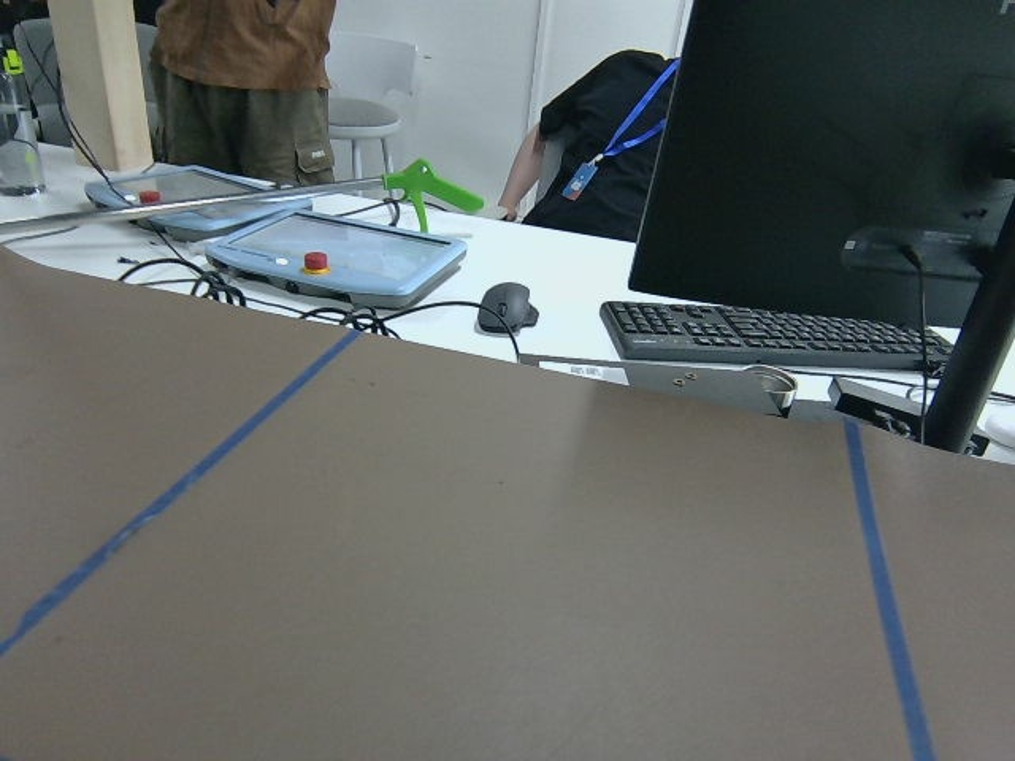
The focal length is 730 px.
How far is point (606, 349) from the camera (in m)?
0.865
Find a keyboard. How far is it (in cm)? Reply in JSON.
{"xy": [646, 332], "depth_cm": 88.0}
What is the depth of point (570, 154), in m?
1.669
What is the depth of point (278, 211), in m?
1.097
